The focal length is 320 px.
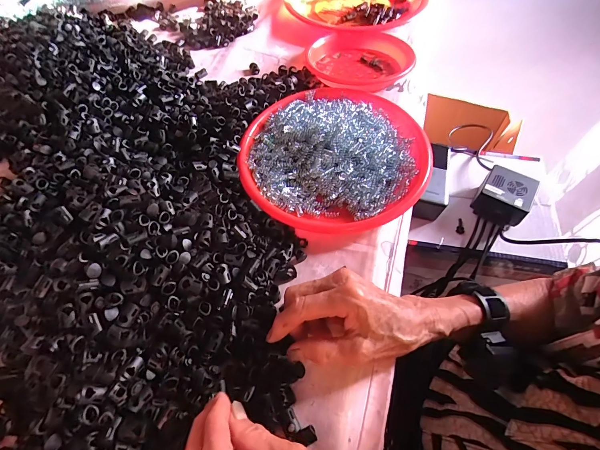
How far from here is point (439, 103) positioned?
917mm

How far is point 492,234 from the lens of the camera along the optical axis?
515 millimetres

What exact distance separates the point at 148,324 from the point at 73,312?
6.1 centimetres

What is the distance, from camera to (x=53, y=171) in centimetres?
36.8

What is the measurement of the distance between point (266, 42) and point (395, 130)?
0.311 m

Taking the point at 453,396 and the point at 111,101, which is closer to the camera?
the point at 453,396

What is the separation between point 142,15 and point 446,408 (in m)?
0.833

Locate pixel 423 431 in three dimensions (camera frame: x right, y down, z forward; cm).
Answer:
(14.5, 24.2, 37.2)

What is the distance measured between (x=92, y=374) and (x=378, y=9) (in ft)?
2.221

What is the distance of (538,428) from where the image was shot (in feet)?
0.872

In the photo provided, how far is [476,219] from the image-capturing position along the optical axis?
0.534 meters

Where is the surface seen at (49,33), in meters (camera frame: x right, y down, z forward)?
(-0.391, -0.299, 0.496)

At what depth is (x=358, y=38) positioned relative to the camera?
0.535 metres

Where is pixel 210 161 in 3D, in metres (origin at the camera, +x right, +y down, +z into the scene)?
(-0.106, -0.076, 0.378)

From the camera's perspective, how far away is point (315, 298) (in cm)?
26.2

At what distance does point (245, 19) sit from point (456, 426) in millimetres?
697

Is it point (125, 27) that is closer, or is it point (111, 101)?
point (111, 101)

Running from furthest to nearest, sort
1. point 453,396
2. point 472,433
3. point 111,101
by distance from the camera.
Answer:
1. point 111,101
2. point 453,396
3. point 472,433

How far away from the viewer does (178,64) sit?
51.8cm

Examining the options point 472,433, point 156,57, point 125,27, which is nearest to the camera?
point 472,433

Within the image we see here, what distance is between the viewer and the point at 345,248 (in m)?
0.346

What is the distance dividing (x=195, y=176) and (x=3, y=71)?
1.169 feet

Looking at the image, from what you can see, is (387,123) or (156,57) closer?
(387,123)
